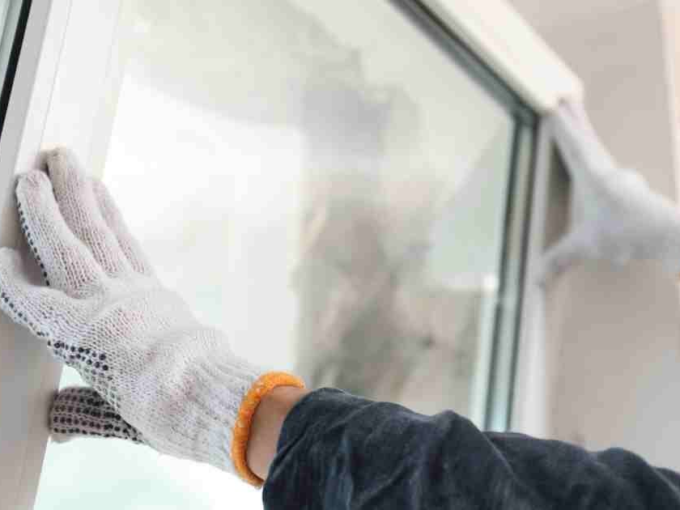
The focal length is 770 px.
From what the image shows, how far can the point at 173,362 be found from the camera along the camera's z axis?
0.47m

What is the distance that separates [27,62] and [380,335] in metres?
0.50

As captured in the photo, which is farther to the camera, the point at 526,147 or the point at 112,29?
the point at 526,147

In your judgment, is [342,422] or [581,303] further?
[581,303]

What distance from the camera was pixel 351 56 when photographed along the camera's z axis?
0.87 metres

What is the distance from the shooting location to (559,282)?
3.68 feet

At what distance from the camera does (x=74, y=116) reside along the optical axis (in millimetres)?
538

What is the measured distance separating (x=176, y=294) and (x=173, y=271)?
12 cm

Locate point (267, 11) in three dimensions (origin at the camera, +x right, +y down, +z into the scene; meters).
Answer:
(-0.07, -0.24, 0.76)

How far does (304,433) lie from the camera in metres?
0.45

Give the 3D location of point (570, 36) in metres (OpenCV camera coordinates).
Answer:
(0.38, -0.36, 1.25)

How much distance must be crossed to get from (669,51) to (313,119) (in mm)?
604

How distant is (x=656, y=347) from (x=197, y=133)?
0.69m

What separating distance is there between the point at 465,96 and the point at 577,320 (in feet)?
1.17

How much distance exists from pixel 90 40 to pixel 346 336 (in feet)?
1.37

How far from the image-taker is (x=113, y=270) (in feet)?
1.66

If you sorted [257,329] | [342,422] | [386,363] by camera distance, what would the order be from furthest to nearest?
[386,363] > [257,329] > [342,422]

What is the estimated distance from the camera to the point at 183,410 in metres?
0.47

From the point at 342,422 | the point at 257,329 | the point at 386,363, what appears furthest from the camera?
the point at 386,363

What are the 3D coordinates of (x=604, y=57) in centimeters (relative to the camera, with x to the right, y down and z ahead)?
(41, -31, 120)

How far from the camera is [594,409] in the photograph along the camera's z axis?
3.45 ft

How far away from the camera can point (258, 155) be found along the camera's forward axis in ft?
2.43
